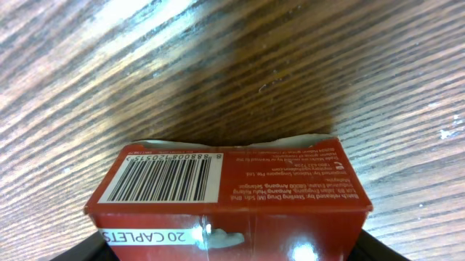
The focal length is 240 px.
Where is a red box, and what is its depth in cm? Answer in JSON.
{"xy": [257, 203], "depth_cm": 5.7}
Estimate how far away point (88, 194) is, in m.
0.103
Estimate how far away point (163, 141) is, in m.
0.082
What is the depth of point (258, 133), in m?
0.079
